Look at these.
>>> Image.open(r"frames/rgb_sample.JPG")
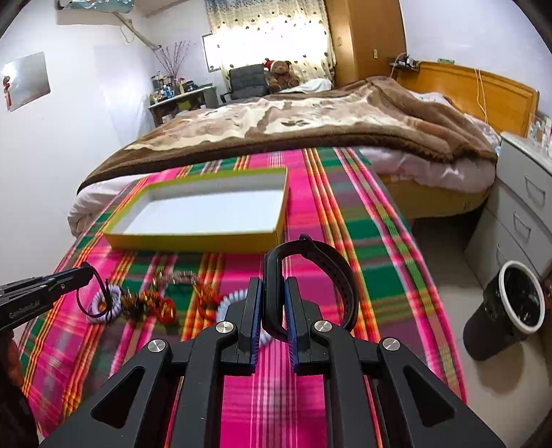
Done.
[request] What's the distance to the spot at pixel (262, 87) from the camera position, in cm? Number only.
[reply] 211.4
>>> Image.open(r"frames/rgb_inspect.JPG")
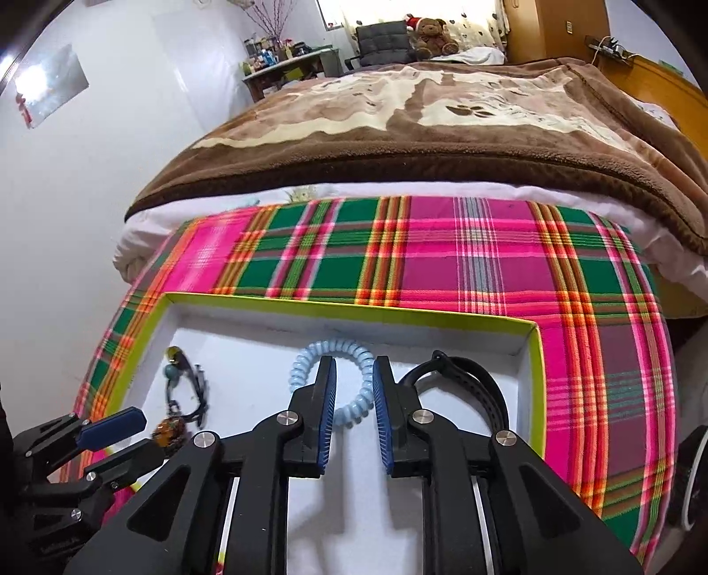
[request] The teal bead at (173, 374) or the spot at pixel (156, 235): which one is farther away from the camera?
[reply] spot at pixel (156, 235)
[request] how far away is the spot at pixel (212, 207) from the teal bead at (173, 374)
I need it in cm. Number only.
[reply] 37.0
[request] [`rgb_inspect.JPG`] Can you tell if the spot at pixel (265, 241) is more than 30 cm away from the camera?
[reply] no
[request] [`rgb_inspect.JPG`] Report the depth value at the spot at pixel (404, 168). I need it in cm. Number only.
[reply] 32.9
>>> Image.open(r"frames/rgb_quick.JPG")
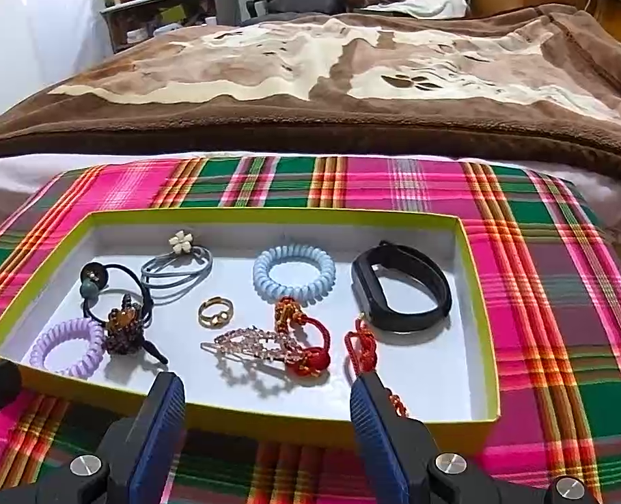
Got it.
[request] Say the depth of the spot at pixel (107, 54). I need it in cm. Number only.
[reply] 208.2
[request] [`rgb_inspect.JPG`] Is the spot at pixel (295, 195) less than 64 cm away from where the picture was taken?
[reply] yes
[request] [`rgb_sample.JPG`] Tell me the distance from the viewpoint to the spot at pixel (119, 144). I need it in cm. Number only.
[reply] 158.2
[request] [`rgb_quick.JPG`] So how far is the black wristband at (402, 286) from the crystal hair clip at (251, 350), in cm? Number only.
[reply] 10.3
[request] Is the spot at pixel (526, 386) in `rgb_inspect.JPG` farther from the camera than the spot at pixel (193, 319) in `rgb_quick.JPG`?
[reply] no
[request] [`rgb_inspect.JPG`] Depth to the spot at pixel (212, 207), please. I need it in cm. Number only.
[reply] 44.0
